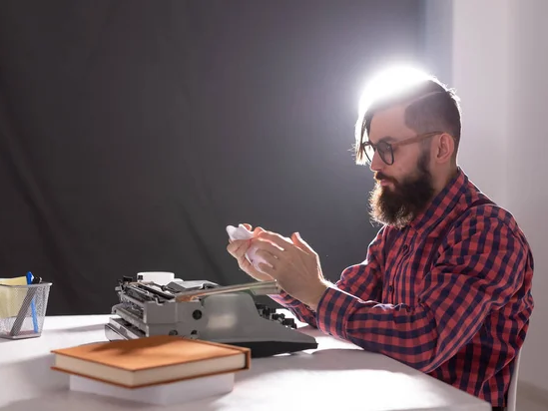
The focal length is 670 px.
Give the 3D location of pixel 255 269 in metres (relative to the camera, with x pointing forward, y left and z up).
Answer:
(1.49, 0.04, -0.14)

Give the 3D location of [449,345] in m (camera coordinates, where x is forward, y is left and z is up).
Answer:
(1.25, -0.33, -0.26)

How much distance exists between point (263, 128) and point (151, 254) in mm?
777

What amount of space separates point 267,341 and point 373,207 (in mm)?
727

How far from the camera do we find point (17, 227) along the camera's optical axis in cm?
287

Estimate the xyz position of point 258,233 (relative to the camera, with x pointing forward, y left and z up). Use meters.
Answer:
(1.38, 0.03, -0.06)

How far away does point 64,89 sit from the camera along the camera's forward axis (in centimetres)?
291

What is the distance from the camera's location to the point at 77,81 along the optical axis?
2.92 meters

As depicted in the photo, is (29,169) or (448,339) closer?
(448,339)

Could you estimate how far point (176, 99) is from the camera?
3.02 m

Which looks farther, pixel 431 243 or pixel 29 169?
pixel 29 169

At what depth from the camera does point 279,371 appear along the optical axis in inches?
40.9

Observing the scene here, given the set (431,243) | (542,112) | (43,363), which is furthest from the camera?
(542,112)

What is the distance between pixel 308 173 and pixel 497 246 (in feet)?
6.15

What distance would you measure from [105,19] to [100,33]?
0.22 feet

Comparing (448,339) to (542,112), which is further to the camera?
(542,112)

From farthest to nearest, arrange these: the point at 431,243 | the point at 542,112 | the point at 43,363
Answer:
the point at 542,112, the point at 431,243, the point at 43,363

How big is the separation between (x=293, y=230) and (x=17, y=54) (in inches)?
57.1

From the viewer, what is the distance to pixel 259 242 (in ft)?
4.39

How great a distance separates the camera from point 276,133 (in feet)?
10.3

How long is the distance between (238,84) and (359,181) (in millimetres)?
747

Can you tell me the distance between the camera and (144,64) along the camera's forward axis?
2983 mm

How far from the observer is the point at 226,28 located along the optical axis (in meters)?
3.09
